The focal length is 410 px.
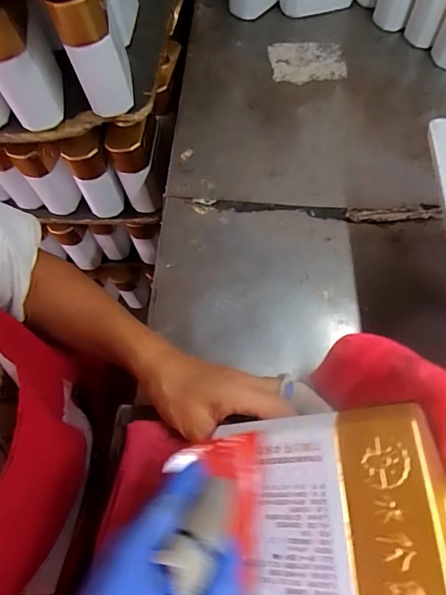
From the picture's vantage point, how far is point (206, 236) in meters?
0.468

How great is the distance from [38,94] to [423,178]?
478 mm

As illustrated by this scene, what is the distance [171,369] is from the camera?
0.317 metres

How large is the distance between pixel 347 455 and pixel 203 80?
0.547m

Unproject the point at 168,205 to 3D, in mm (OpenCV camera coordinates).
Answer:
(-65, -110, 492)

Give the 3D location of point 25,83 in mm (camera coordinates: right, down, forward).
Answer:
(-236, -255, 492)

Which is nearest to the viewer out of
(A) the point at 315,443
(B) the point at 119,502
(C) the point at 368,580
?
(C) the point at 368,580

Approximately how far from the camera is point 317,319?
416 millimetres

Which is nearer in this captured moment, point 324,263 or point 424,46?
point 324,263

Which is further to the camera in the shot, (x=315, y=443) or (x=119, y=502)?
(x=119, y=502)

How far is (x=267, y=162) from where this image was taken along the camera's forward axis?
20.53 inches

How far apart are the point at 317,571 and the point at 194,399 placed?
0.129 metres

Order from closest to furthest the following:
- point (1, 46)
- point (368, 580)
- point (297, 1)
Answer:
point (368, 580) → point (1, 46) → point (297, 1)

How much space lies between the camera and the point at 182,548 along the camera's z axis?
19.1 centimetres

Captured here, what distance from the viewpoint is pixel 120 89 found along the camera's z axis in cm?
50.4

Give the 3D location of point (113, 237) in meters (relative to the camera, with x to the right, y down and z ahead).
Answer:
(-0.211, -0.116, 0.799)

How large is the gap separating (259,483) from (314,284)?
0.782 ft

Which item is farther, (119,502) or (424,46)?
(424,46)

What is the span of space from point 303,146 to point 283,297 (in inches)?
8.84

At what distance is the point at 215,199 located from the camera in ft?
1.610

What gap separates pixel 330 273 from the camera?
447mm

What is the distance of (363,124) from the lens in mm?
537

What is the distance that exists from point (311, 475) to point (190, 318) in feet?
0.677
